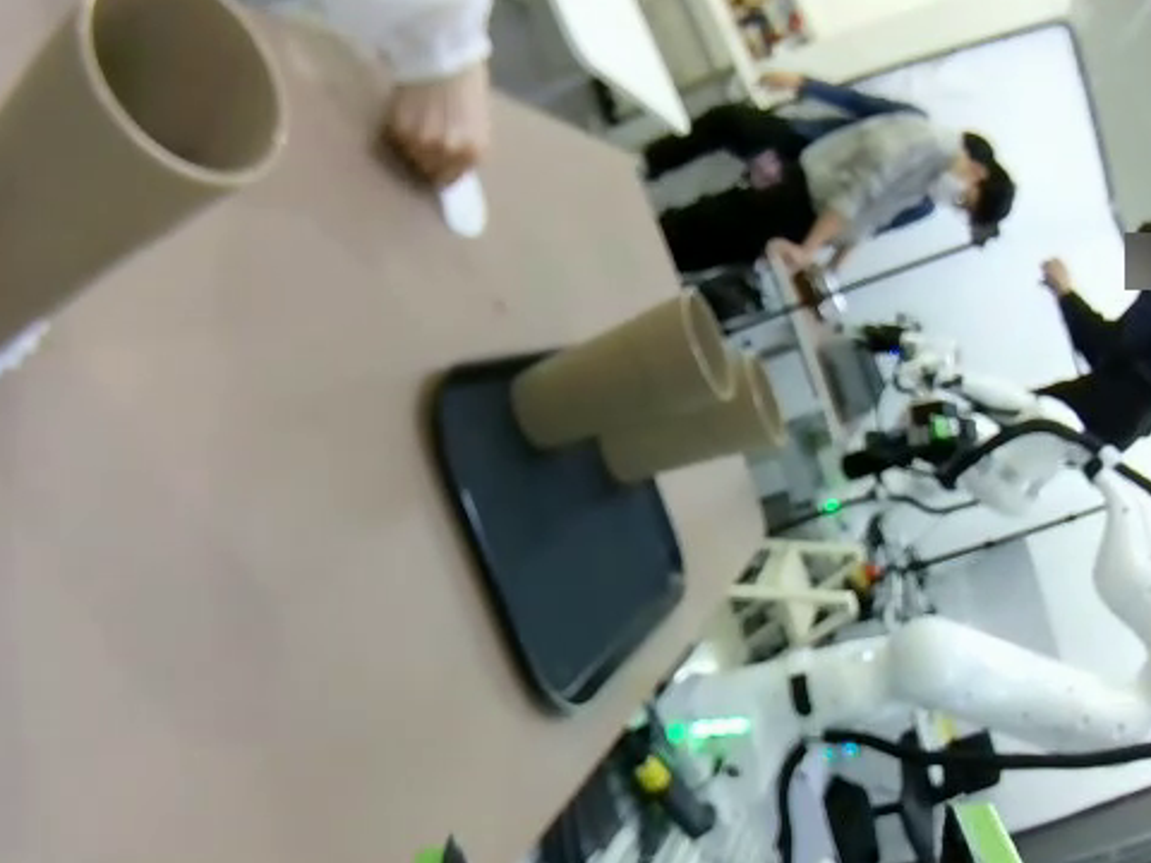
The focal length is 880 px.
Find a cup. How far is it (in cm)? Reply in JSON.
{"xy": [665, 363], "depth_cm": 61.8}
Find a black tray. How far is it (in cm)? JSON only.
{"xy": [574, 545], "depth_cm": 70.5}
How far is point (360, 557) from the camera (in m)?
0.475
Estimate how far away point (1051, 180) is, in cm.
287.2
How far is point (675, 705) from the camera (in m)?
1.151
